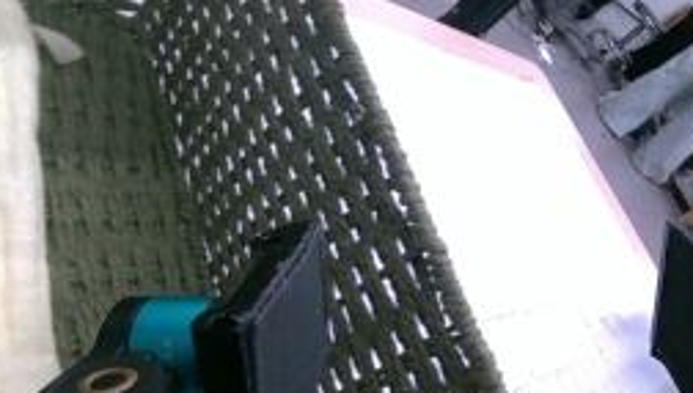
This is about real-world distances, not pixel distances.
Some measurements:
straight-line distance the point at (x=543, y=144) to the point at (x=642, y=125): 2979 mm
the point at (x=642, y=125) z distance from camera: 3192 mm
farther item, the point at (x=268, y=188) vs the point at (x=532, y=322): The point at (x=532, y=322)
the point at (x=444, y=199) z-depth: 428 mm
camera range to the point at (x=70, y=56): 283 mm
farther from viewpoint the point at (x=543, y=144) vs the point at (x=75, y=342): The point at (x=543, y=144)
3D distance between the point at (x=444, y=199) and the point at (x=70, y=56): 246 mm
